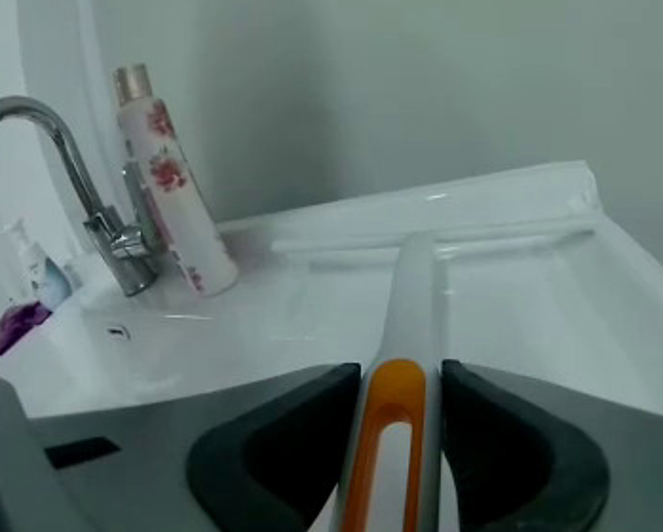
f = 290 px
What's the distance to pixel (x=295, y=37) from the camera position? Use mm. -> Roughly 342 mm
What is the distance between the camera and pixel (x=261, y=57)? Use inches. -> Roughly 14.7 in
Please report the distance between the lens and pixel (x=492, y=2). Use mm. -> Roughly 230 mm
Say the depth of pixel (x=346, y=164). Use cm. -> Roughly 41.7 cm
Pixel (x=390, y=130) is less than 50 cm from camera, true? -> Yep
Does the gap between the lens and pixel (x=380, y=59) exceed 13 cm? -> Yep
